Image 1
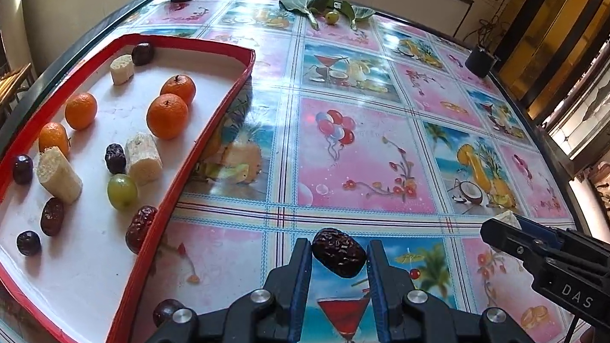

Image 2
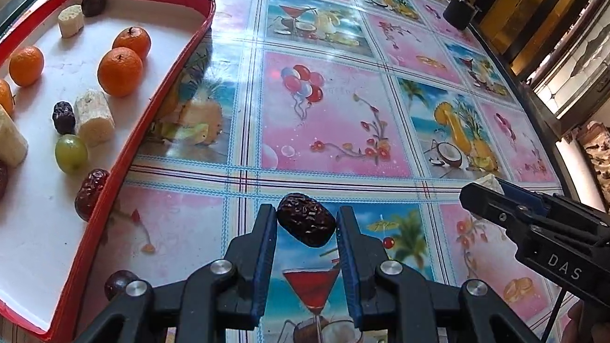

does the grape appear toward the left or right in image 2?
left

